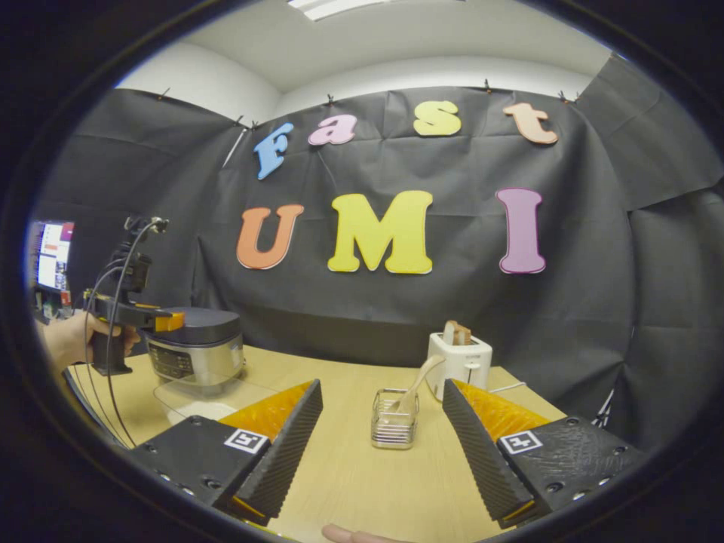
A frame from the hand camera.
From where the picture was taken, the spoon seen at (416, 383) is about 37.8 cm away.
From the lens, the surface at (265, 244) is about 94.3 cm away.
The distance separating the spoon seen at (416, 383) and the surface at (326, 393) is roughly 26.0 cm.
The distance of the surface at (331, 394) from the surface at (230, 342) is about 27.3 cm.
